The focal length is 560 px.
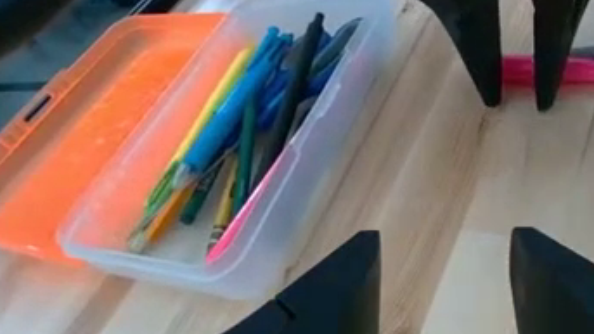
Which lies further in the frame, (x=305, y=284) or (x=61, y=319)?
(x=61, y=319)

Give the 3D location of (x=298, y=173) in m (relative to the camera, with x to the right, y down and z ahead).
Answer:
(0.002, 0.003, 0.278)

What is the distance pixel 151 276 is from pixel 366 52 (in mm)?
164

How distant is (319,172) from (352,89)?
52 millimetres

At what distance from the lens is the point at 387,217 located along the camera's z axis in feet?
0.88

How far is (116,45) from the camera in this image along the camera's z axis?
0.50 metres

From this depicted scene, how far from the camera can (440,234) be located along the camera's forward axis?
24.4cm

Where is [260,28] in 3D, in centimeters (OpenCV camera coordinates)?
(-2.5, -10.1, 41.9)

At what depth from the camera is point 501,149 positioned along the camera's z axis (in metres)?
0.26

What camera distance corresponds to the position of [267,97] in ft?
1.17

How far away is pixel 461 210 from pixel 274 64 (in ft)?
0.58

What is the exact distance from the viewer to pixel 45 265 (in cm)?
38.3

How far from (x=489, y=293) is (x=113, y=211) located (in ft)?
0.75

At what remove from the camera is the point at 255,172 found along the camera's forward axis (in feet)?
1.09

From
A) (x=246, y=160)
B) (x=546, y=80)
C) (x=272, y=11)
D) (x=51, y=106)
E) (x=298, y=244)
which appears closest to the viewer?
(x=546, y=80)

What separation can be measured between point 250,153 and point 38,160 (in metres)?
0.20

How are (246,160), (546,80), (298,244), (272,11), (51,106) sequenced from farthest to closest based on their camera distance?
(51,106), (272,11), (246,160), (298,244), (546,80)

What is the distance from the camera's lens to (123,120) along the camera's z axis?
0.45 metres

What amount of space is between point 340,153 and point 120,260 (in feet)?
0.40

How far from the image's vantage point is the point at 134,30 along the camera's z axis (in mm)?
507

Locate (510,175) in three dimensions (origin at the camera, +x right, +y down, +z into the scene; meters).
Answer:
(0.097, 0.004, 0.245)

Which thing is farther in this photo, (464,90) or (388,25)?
(388,25)
